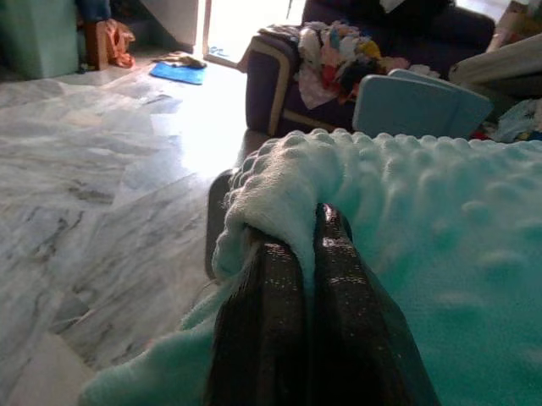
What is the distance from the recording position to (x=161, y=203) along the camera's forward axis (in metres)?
1.242

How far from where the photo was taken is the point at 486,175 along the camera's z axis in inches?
5.10

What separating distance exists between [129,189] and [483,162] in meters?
1.290

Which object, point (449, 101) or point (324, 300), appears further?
point (449, 101)

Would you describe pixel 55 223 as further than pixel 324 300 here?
Yes

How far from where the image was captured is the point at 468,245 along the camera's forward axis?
102mm

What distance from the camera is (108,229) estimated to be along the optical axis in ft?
3.576

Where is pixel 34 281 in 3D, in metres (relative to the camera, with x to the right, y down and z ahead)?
(-0.635, 0.207, 0.902)

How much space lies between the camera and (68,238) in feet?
3.376

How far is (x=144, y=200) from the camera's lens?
1234mm

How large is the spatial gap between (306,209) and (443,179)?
0.064m

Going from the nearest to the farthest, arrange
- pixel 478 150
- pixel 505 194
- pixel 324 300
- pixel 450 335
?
pixel 324 300 < pixel 450 335 < pixel 505 194 < pixel 478 150

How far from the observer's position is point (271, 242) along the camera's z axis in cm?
7.4

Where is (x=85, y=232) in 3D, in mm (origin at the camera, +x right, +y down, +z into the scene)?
(-586, 91, 1062)

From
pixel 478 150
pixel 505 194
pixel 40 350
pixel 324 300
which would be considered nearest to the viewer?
pixel 324 300

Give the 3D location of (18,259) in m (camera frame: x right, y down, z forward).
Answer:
(-0.706, 0.155, 0.939)

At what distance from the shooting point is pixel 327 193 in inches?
4.35

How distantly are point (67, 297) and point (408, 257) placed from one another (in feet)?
3.283

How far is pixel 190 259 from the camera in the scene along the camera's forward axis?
3.502 feet

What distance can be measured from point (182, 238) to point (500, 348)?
1.108 metres

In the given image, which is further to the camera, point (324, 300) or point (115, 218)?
point (115, 218)

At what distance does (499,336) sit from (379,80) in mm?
977

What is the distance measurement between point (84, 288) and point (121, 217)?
292 millimetres
